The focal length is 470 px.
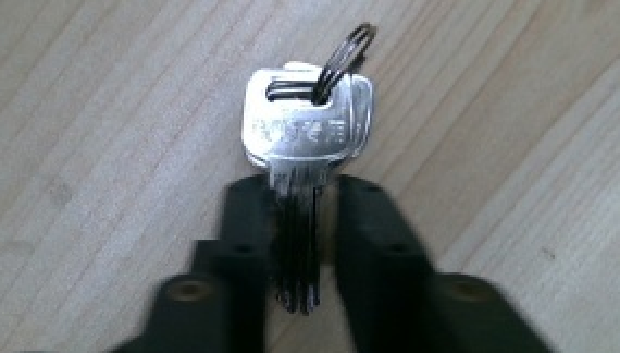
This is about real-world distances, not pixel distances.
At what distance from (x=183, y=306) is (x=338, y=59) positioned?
67mm

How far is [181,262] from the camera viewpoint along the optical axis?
0.110m

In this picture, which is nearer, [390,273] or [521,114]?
[390,273]

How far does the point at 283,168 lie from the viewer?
0.092 metres

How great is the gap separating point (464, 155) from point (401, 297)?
5.2 centimetres

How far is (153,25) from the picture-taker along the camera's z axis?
0.108 metres

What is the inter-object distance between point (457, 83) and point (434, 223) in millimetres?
33

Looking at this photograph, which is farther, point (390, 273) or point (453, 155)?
point (453, 155)

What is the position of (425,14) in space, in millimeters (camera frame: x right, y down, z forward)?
(26, -38, 115)

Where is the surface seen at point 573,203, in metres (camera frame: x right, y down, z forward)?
(0.062, 0.007, 0.119)

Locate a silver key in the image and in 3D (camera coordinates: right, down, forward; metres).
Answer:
(305,134), at (-0.001, -0.008, 0.091)

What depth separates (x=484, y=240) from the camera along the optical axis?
117 mm

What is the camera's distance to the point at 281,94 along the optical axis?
0.301 ft

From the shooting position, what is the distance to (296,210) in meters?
0.093

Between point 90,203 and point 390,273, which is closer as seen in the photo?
point 390,273

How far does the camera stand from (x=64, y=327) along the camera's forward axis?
0.107 m

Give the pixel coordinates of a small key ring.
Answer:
[342, 62]

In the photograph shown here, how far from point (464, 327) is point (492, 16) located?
8.0 centimetres

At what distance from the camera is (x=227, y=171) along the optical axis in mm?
109
